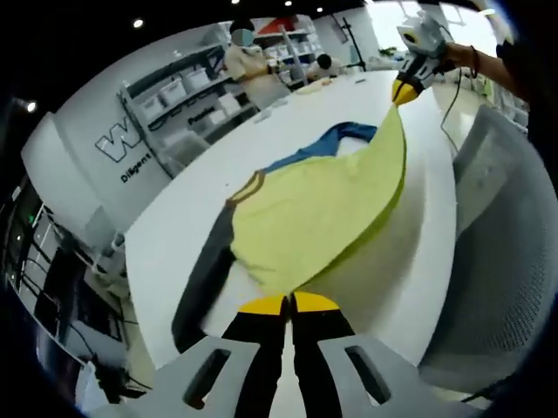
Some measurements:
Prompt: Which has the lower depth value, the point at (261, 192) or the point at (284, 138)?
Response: point at (261, 192)

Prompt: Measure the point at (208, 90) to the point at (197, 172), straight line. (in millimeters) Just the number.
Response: 2482

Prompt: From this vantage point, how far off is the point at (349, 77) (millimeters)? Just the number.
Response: 1296

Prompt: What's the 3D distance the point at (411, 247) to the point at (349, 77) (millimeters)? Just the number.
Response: 1696

